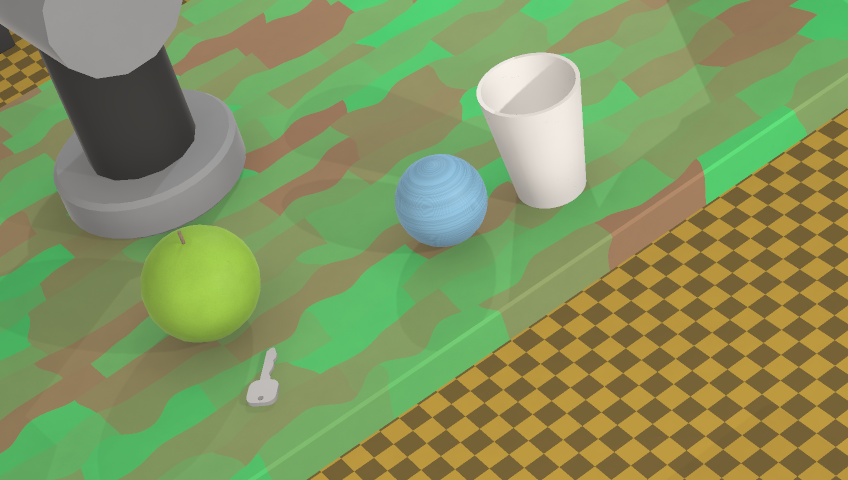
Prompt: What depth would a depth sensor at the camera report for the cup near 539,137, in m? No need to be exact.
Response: The camera is 1.2 m from the cup near 539,137.

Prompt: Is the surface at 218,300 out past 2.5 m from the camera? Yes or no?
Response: no

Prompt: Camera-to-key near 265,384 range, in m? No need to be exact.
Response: Depth: 1.1 m.

